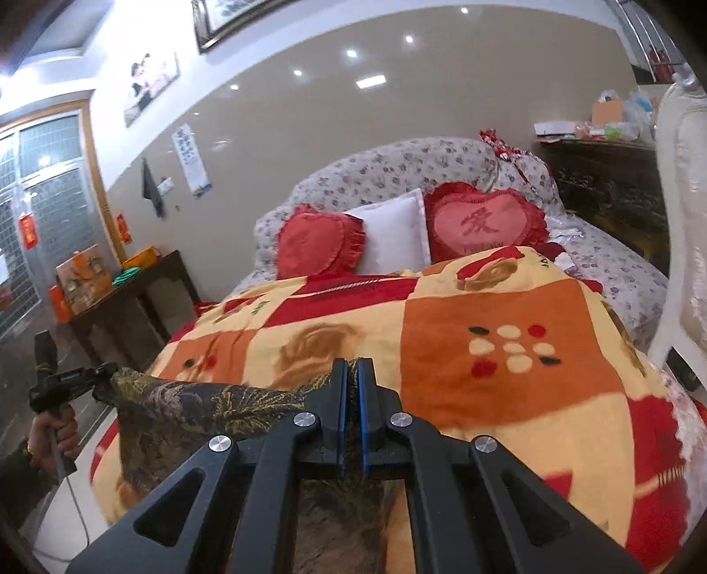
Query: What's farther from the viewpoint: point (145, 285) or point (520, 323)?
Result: Point (145, 285) is further away.
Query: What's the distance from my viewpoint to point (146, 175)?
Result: 59.0 in or so.
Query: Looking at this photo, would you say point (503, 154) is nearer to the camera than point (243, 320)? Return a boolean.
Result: false
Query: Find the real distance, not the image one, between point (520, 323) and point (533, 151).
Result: It comes to 45.8 in.
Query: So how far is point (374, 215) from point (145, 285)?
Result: approx 64.3 in
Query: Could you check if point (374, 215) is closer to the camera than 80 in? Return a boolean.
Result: true
